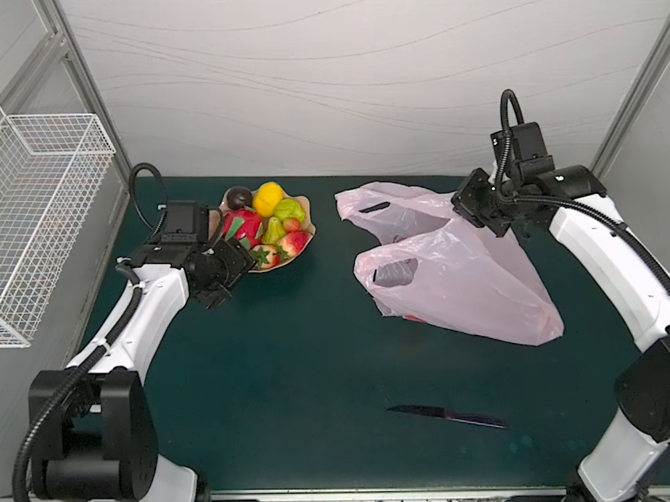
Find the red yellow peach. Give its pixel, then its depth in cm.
(297, 239), 103.0 cm
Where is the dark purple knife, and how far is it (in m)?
(455, 416), 0.869 m
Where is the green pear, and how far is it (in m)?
(273, 234), 1.044 m
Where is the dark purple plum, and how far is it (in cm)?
(239, 198), 109.1 cm
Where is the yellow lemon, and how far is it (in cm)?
(269, 196), 109.6 cm
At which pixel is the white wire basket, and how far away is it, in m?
(30, 182), 0.789 m
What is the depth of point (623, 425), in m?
0.57
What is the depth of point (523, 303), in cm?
87.0
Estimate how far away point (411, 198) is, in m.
0.92
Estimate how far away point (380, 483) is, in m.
0.79
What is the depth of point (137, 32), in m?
0.97
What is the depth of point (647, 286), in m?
0.50
